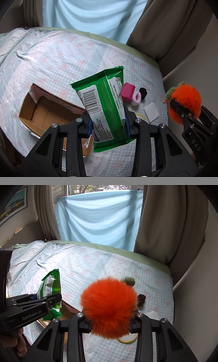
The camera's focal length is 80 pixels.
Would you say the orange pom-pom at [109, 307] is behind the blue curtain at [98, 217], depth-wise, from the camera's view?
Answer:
No.
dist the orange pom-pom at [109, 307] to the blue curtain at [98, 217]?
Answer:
About 103.1 cm.
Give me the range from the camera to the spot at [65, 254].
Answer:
Around 72.1 cm.
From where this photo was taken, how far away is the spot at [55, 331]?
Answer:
4.9 cm from the camera.
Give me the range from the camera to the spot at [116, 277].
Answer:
54.7 cm from the camera.
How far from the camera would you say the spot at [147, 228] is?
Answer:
52.5 cm, roughly.
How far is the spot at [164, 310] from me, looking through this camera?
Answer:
I'd say 39.5 cm.
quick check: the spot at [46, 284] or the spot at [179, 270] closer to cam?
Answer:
The spot at [46, 284] is in front.
